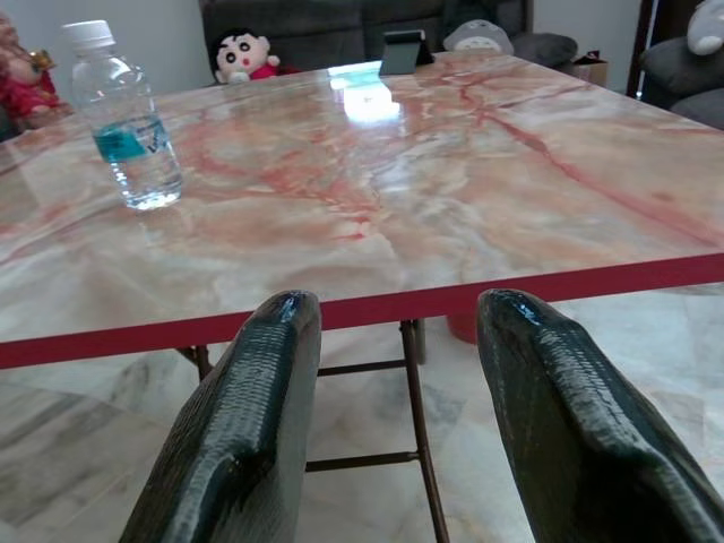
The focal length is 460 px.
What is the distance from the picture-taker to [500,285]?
0.763 ft

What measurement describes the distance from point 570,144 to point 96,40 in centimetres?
37.0

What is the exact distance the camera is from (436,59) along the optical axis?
0.874 meters

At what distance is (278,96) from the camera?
750 millimetres

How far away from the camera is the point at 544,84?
1.898ft

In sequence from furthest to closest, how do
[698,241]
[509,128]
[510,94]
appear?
[510,94] > [509,128] > [698,241]

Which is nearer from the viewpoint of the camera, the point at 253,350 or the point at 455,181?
the point at 253,350

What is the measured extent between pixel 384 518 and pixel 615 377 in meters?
0.913

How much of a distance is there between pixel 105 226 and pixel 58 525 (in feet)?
2.867

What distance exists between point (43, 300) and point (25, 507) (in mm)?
983

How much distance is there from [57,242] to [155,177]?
0.088 metres

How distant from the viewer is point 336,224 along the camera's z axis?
0.309m

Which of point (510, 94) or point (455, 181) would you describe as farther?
point (510, 94)

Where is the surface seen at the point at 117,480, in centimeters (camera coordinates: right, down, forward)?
(-53.5, 45.1, 99.5)

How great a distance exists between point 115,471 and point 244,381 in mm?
1174

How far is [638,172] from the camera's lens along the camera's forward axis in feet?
1.047

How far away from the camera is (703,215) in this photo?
0.854ft

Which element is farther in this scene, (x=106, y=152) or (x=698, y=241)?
(x=106, y=152)

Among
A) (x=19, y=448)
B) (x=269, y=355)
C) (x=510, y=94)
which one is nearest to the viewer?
(x=269, y=355)

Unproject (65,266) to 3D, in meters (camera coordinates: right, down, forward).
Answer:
(-0.205, -0.004, 0.314)

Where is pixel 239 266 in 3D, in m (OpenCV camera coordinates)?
(-0.076, -0.003, 0.278)

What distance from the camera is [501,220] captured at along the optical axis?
0.935 feet

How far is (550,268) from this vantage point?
0.772ft
